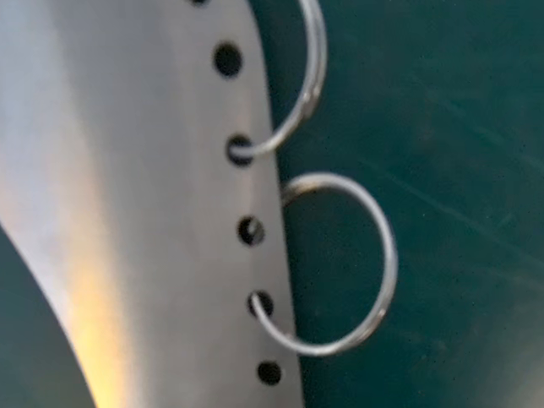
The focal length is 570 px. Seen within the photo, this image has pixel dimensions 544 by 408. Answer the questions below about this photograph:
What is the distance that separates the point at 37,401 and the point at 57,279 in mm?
22

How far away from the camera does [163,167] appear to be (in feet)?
0.287

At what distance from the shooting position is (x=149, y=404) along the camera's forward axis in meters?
0.091

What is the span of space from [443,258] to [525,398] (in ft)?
0.080

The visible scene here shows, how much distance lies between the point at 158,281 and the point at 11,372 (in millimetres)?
32

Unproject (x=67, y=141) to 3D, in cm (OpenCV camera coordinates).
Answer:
(-2.9, -0.7, 9.0)

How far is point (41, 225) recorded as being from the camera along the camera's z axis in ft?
0.305

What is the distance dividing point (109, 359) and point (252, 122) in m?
0.042

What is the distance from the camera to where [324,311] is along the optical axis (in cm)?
8.5

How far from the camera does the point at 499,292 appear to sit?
7.9 centimetres

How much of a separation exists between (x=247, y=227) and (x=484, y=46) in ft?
0.132

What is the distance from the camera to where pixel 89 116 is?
89mm

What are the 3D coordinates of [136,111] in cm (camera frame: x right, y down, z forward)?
(-1.9, -1.1, 8.7)

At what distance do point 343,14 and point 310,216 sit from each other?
26 millimetres

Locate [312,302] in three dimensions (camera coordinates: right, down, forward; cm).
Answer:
(0.6, 1.5, 8.6)

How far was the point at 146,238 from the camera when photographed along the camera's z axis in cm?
8.9

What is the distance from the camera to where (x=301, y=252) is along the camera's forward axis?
0.280 feet

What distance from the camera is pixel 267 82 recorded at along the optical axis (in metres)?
0.083
